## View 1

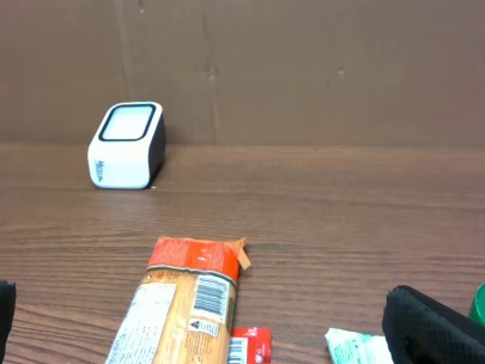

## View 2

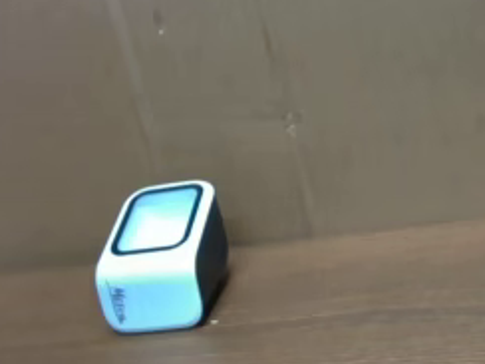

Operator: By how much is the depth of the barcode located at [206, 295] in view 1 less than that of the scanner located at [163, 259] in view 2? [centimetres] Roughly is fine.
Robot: 21 centimetres.
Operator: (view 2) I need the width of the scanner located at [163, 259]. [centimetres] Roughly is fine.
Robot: 11 centimetres.
